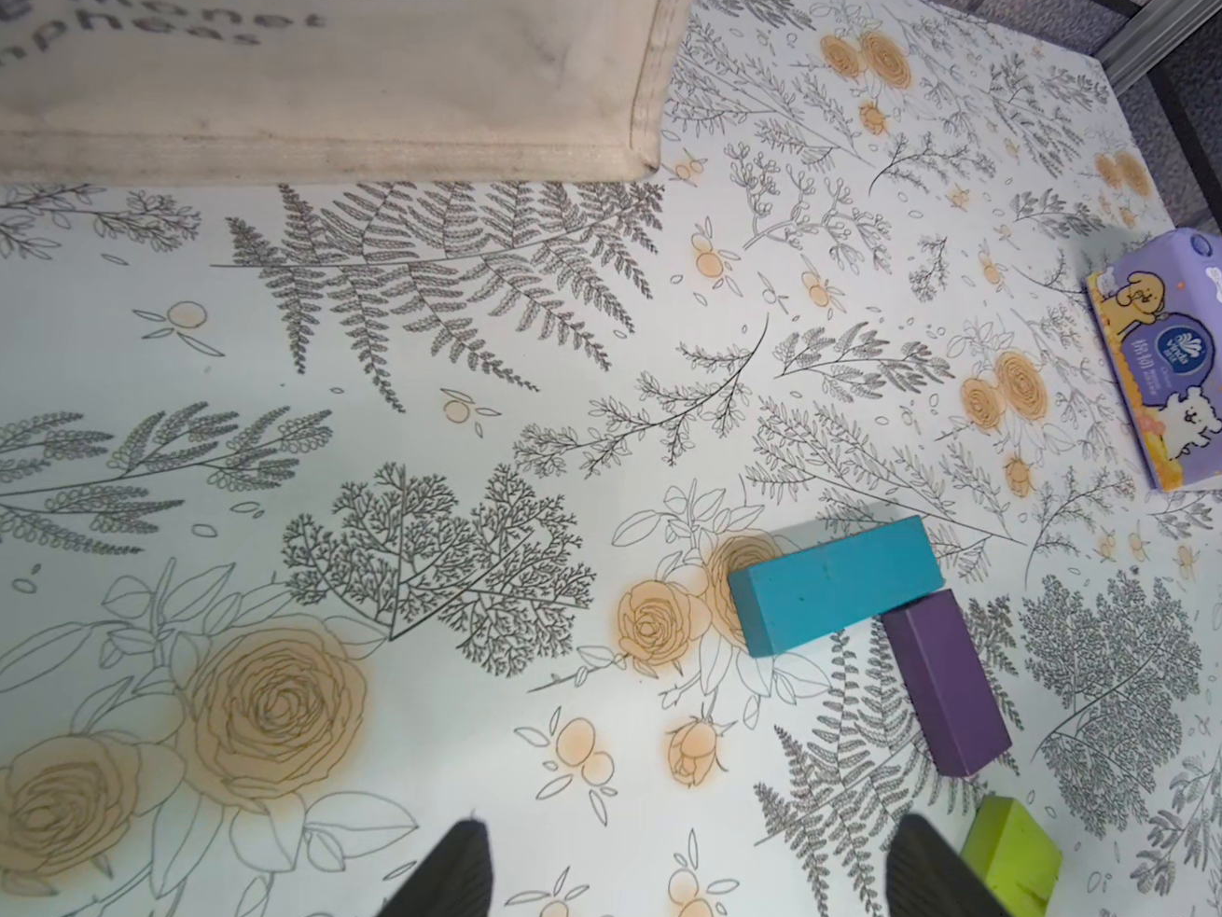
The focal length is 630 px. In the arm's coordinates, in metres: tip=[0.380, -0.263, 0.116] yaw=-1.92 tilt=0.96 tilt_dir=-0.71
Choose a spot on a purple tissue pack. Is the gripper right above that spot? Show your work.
Purple tissue pack: at (1215, 380)
Going straight down, the gripper lands at: (523, 816)
Error right in the image: about 0.345 m
Error up in the image: about 0.195 m
Image right, in the arm's axes = (cos(yaw), sin(yaw)) = (cos(-1.92), sin(-1.92)) = (-0.342, -0.940)
Image up, in the arm's axes = (-sin(yaw), cos(yaw)) = (0.940, -0.342)
Move = error right * image right + error up * image up = 0.345 * (-0.342, -0.940) + 0.195 * (0.940, -0.342) = (0.065, -0.391) m
New position = tip + move = (0.380, -0.263) + (0.065, -0.391) = (0.445, -0.654) m
Length of the move = sqrt(0.065^2 + (-0.391)^2) = 0.396 m
Lined up (within 0.02 m)? 0.396 >= 0.02, so no
